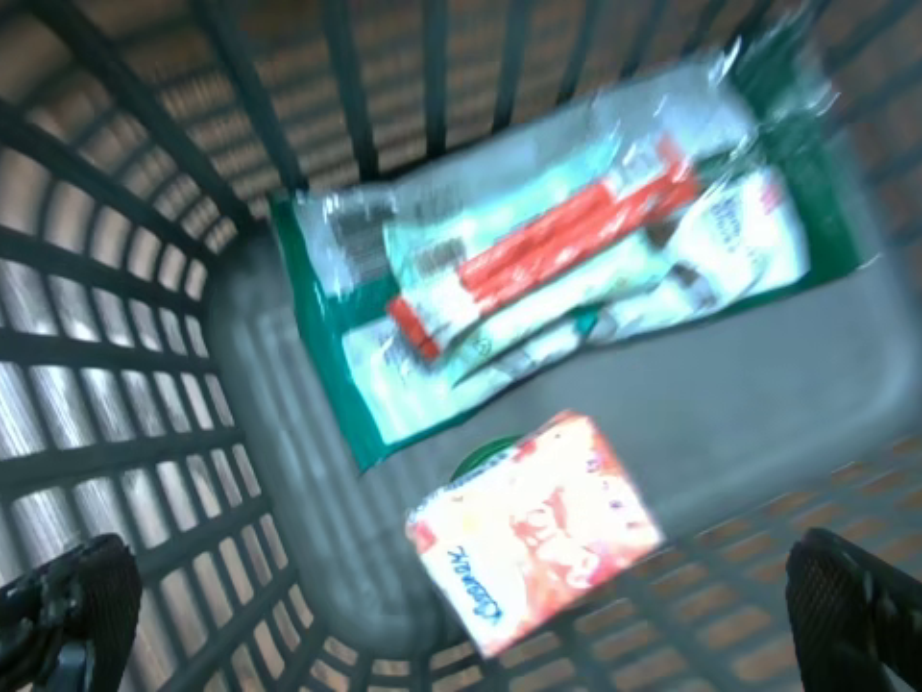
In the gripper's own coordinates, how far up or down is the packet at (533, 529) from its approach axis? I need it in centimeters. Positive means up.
-7.2

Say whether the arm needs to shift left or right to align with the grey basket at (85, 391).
left

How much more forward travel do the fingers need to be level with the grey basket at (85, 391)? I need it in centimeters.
9.8

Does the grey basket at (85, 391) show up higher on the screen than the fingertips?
yes

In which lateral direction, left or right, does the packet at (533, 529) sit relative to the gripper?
right

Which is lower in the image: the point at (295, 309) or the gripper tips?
the gripper tips

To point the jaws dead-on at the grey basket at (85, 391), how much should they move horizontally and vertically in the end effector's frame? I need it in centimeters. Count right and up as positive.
[-11.9, -2.6]

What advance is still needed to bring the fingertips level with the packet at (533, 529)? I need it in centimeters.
8.7

